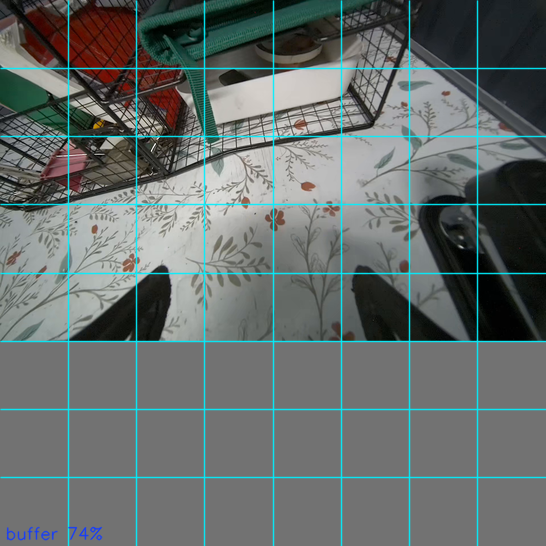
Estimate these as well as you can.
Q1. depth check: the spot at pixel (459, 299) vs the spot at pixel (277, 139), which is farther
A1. spot at pixel (277, 139)

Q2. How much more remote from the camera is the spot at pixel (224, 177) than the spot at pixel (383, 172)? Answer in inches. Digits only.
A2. 1.1

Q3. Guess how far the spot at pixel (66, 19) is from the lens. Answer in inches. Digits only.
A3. 8.0

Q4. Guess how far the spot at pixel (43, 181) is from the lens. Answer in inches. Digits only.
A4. 7.4

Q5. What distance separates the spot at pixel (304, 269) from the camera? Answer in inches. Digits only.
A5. 5.4

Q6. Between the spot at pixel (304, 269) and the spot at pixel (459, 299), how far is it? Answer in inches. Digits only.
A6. 3.5

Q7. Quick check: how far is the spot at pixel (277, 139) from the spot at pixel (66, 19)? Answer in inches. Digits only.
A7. 10.0

